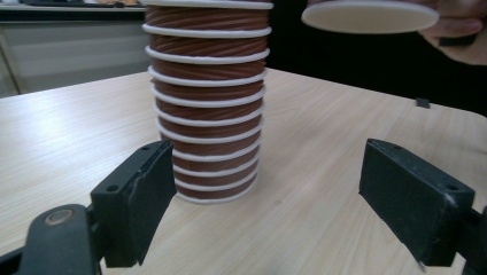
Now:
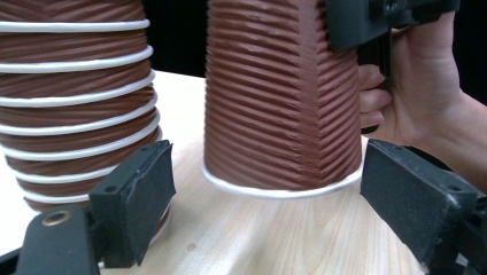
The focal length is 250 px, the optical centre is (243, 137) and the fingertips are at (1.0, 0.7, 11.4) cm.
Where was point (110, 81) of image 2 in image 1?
[245, 49]
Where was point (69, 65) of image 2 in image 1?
[223, 33]
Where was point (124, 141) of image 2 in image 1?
[245, 100]
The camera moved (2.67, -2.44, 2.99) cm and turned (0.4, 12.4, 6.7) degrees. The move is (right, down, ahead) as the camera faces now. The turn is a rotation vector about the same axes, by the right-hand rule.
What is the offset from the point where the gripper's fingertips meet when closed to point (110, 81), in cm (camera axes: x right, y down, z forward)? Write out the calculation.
In image 1: (245, 49)
Lens distortion: small
Corrected for the turn = (245, 49) rotated by (-0.4, -12.4, -6.7) degrees = (180, 52)
Parallax in x = 180 - 110 = 70 px
Pixels from centre = 180 - 243 = -63 px
Depth = (focal length · move right - pixels from centre · move ahead) / parallax = (250 · 2.67 - (-63) · 2.99) / 70 = (667.5 - (-188.37)) / 70 = 855.87 / 70 = 12.2 cm
Right of the camera = (x - centre x) · depth / focal length = (110 - 243) · 12.2 / 250 = -6.5 cm
Down from the camera = (y - centre y) · depth / focal length = (81 - 137) · 12.2 / 250 = -2.7 cm
Offset = (right, down, depth) - fingertips = (-6.5, -2.7, 12.2) - (1.0, 0.7, 11.4) = (-7.5, -3.4, 0.8) cm
Between the fingers? no
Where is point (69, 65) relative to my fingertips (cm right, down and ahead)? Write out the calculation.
In image 1: (223, 33)
Lens distortion: small
Corrected for the turn = (223, 33) rotated by (-0.4, -12.4, -6.7) degrees = (154, 37)
Parallax in x = 154 - 69 = 85 px
Pixels from centre = 154 - 243 = -89 px
Depth = (focal length · move right - pixels from centre · move ahead) / parallax = (250 · 2.67 - (-89) · 2.99) / 85 = (667.5 - (-266.11)) / 85 = 933.61 / 85 = 11.0 cm
Right of the camera = (x - centre x) · depth / focal length = (69 - 243) · 11.0 / 250 = -7.7 cm
Down from the camera = (y - centre y) · depth / focal length = (65 - 137) · 11.0 / 250 = -3.2 cm
Offset = (right, down, depth) - fingertips = (-7.7, -3.2, 11.0) - (1.0, 0.7, 11.4) = (-8.7, -3.9, -0.4) cm
Between the fingers? no
